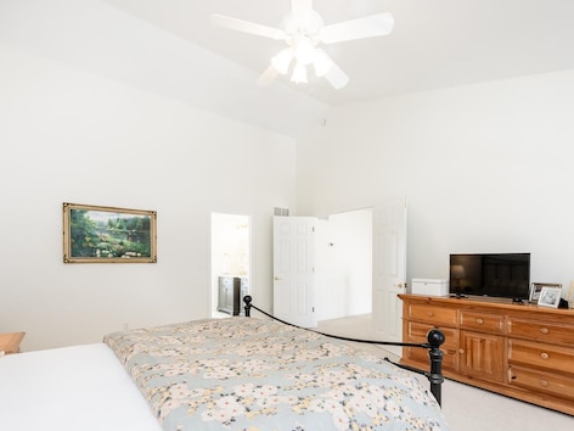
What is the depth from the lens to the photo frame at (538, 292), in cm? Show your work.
Opposite edges: (529, 294), (561, 294)
Real size across the view ≈ 31.3 cm
Apparent size = 561 - 529 = 32 px
Focal length ≈ 330 px
Depth = focal length × real size / apparent size = 330 × 31.3 / 32 = 322.8 cm
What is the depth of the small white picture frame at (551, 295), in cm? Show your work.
Opposite edges: (538, 297), (561, 297)
Real size across the view ≈ 20.8 cm
Apparent size = 561 - 538 = 23 px
Depth = focal length × real size / apparent size = 330 × 20.8 / 23 = 298.4 cm
